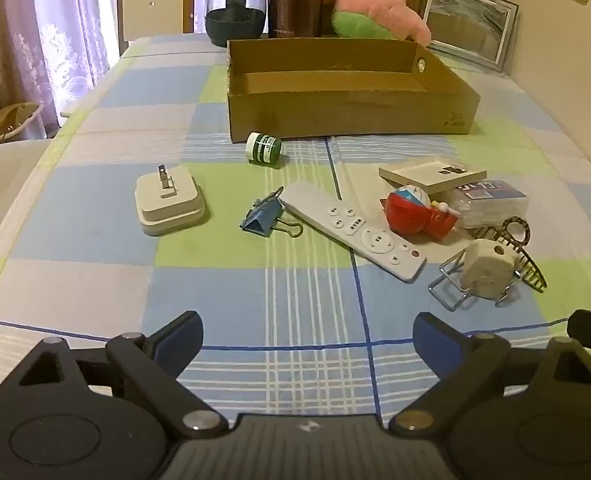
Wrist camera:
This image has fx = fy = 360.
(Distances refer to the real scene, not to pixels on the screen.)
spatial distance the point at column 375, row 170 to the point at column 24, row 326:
39.1 centimeters
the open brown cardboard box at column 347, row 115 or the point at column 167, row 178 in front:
the point at column 167, row 178
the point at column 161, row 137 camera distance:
42.4 centimeters
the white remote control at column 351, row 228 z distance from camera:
31.8 centimeters
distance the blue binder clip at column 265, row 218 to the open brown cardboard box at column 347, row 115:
18.1 centimeters
